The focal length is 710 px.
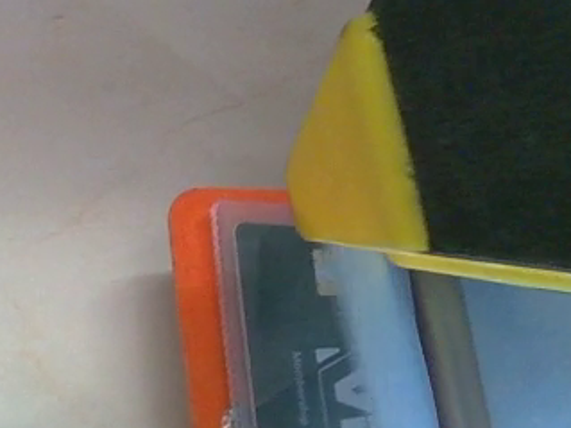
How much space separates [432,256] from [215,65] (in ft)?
0.41

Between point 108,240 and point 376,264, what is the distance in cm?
6.6

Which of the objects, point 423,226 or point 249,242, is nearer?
point 423,226

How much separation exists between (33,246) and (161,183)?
38 millimetres

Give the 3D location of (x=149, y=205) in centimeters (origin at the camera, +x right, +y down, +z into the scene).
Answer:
(-3.6, -0.2, 18.2)

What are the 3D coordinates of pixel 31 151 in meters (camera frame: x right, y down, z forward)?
(-0.065, -0.016, 0.174)

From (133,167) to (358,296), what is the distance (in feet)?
0.22

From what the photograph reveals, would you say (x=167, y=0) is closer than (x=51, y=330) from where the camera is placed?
No

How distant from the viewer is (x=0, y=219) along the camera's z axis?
16.7cm

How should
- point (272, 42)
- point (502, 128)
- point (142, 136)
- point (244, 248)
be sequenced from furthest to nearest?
point (272, 42) > point (142, 136) > point (244, 248) > point (502, 128)

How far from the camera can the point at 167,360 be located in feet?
0.56

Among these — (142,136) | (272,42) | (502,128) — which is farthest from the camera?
(272,42)

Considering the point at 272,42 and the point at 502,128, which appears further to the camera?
the point at 272,42

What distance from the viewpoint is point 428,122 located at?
91mm

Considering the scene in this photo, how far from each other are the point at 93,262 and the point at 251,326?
0.04 meters

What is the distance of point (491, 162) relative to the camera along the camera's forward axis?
86 millimetres

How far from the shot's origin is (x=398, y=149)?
0.09 m

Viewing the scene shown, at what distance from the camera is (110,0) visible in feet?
0.64

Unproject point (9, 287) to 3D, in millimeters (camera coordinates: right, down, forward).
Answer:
(-67, 18, 163)

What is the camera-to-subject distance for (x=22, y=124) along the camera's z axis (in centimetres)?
17.5

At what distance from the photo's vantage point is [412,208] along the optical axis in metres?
0.09

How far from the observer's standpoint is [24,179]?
0.562 ft

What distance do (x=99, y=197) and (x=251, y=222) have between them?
0.04m
